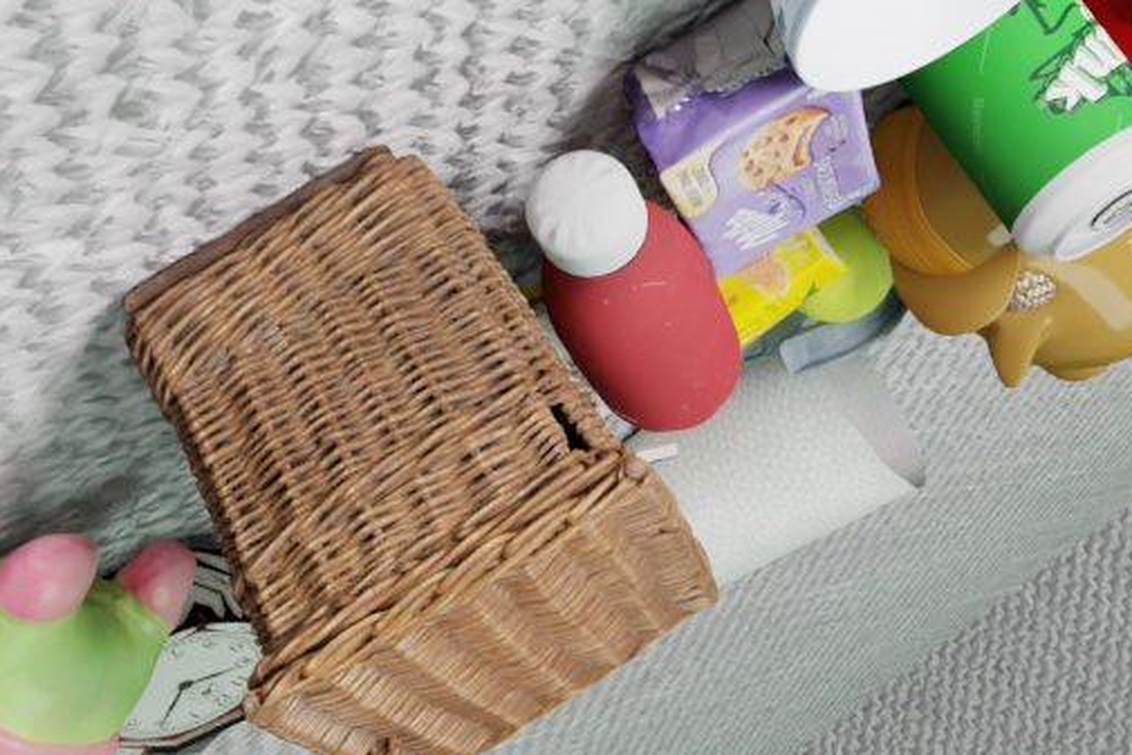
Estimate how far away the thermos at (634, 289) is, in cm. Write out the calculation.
Edges: (561, 155), (696, 426)
Actual span across the line of sight: about 12.9 cm
Span in pixels = sqrt((696 - 561)^2 + (426 - 155)^2) = 303 px
Focal length: about 2060 px
Depth = focal length * actual span / span in pixels = 2060 * 12.9 / 303 = 87.7 cm
